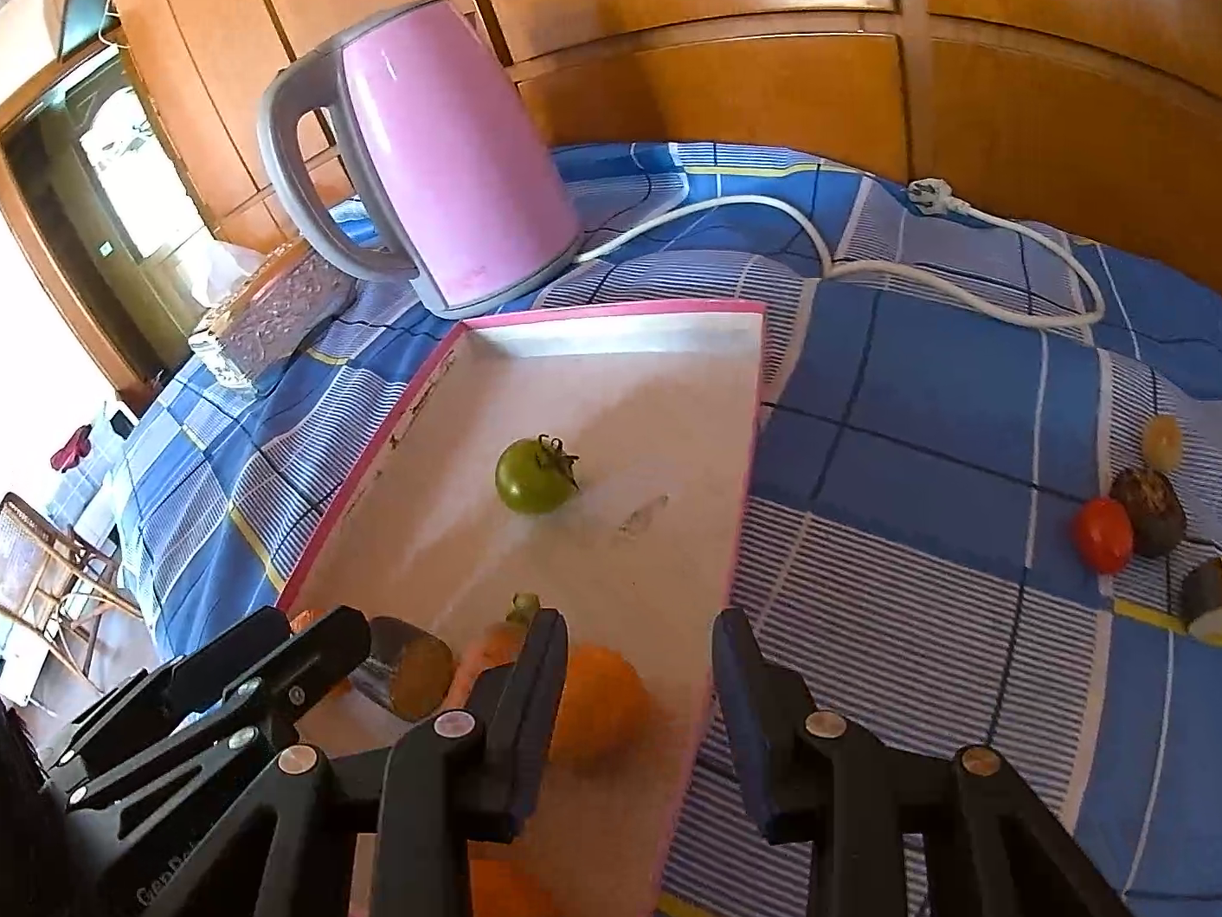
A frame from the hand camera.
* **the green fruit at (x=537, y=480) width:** 33 mm
